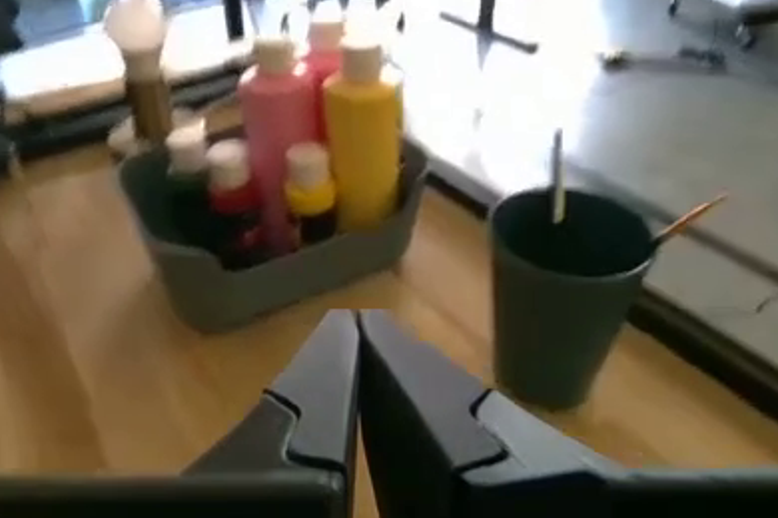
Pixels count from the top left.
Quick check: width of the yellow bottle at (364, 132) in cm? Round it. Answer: 5
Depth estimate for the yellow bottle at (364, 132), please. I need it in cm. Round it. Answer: 42
